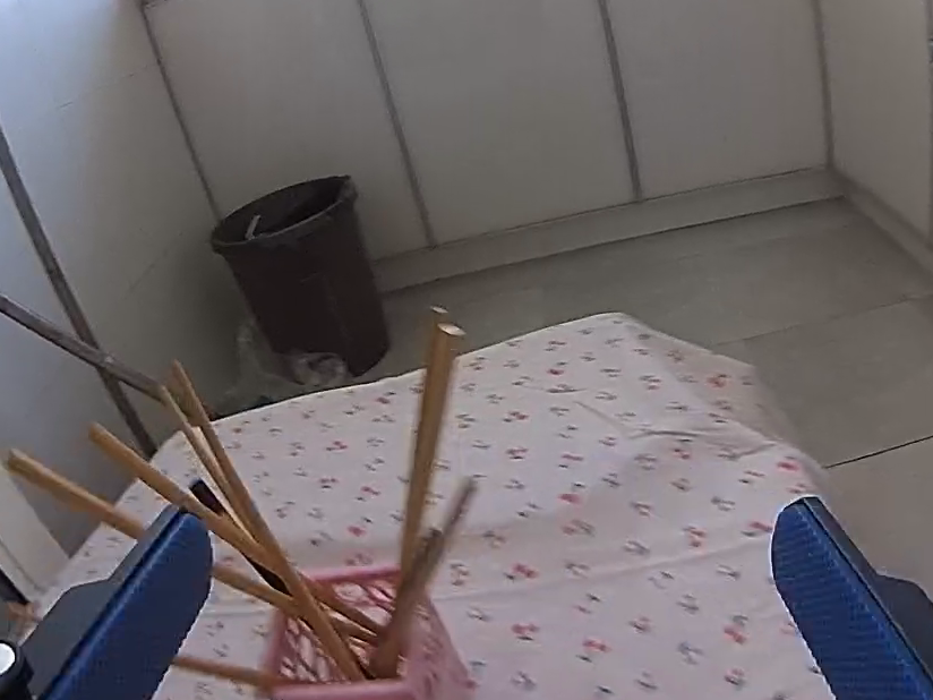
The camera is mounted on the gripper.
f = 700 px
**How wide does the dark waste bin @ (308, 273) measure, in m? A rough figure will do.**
About 0.22 meters.

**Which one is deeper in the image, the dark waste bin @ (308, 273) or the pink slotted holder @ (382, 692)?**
The dark waste bin.

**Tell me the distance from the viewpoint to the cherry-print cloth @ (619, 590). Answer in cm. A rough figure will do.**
About 39 centimeters.

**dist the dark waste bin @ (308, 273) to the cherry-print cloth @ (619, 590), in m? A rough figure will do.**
About 0.79 meters.

